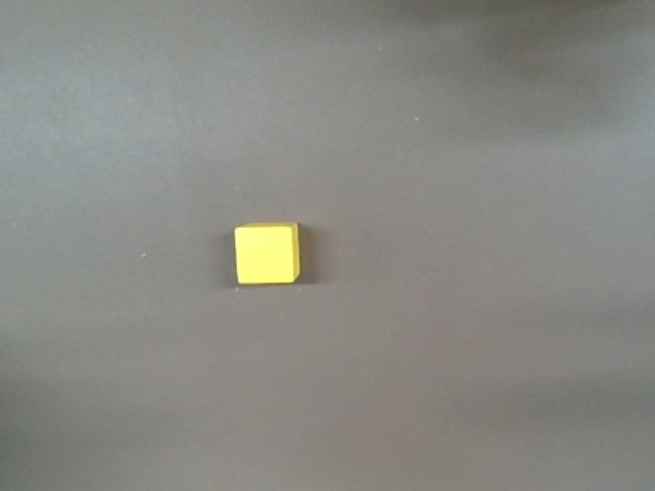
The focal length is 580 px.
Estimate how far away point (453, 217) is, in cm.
52.6
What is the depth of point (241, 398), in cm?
58.5
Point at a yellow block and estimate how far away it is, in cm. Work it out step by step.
Location: (268, 247)
Edges: (235, 253), (298, 253)
Apparent size = 298 - 235 = 63 px
True size ≈ 5.4 cm
Depth = focal length · true size / apparent size = 580 · 5.4 / 63 = 49.7 cm
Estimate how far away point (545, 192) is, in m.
0.515
